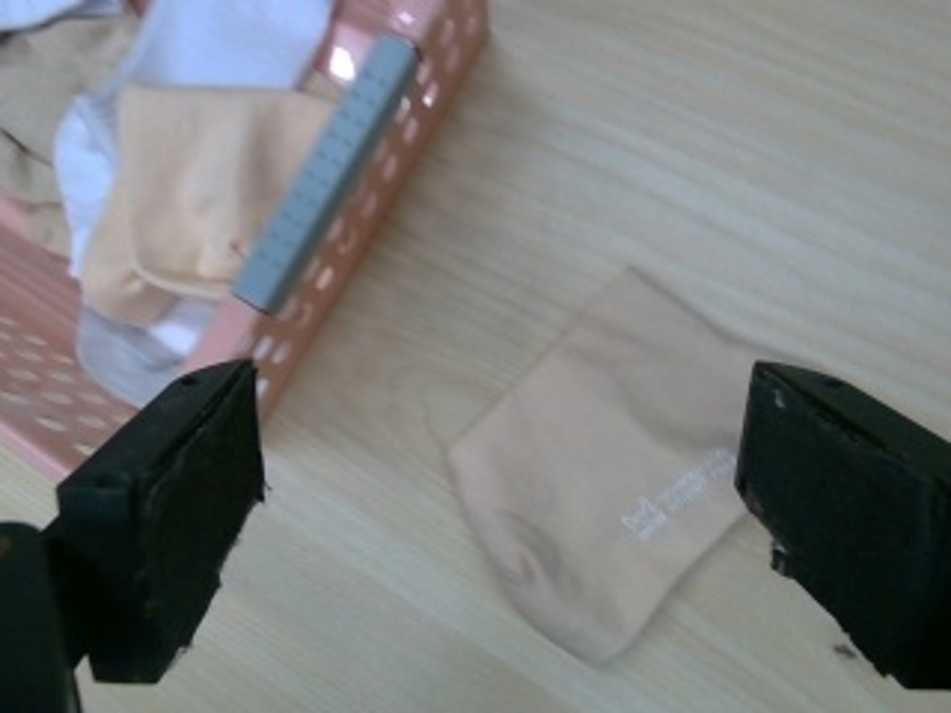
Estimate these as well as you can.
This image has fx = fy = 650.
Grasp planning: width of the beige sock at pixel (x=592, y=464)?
116 mm
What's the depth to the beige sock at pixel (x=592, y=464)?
224 mm
